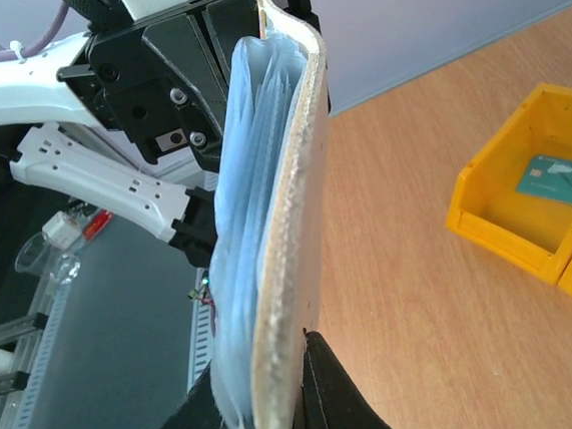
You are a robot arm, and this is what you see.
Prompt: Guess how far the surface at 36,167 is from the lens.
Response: It's about 41.7 cm away.

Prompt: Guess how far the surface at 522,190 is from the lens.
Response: It's about 45.6 cm away.

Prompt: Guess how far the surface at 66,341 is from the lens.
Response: It's about 71.4 cm away.

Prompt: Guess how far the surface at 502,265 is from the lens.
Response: It's about 42.7 cm away.

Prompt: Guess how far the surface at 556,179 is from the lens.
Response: It's about 44.5 cm away.

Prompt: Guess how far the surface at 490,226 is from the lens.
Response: It's about 41.0 cm away.

